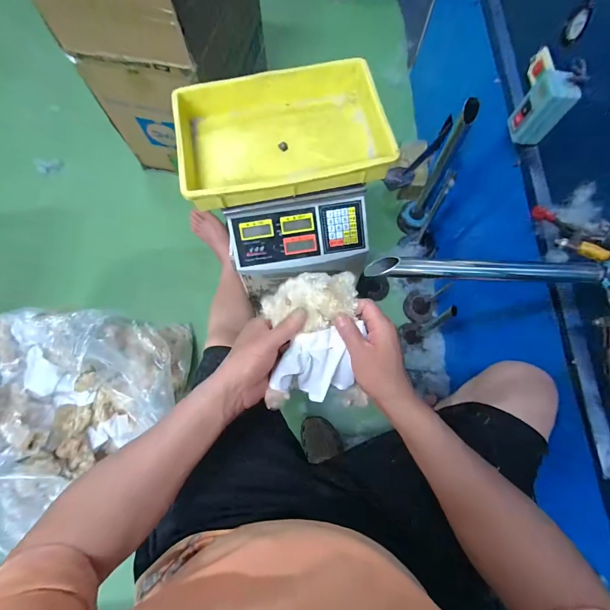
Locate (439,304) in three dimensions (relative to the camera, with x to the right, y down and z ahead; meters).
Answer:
(0.399, -0.001, 0.942)

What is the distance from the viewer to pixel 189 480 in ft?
1.61

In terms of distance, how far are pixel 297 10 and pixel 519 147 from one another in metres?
1.50

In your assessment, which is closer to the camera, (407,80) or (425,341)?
(425,341)

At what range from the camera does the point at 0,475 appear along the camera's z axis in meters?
0.67

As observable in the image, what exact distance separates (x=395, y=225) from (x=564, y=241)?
714mm

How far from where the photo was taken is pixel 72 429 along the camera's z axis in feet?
2.61

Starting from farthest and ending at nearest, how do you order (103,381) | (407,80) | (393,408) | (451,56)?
1. (407,80)
2. (451,56)
3. (103,381)
4. (393,408)

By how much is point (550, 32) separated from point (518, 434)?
698 millimetres

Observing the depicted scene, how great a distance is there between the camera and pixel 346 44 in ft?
4.92

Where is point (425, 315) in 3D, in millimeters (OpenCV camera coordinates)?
(376, 32, 987)

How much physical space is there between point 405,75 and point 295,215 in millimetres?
1211

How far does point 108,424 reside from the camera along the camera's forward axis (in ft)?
2.58

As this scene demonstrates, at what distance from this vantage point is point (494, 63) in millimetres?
738

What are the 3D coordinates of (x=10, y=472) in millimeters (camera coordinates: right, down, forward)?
(-651, 369, 700)

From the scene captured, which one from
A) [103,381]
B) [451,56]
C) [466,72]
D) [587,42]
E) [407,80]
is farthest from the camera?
[407,80]

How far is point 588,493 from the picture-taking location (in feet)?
1.49

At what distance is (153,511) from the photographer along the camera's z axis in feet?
1.06

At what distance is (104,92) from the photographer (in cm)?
93.0

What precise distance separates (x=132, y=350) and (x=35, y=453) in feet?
1.00

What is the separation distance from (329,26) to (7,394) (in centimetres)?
190.2

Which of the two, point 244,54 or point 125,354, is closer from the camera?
point 125,354
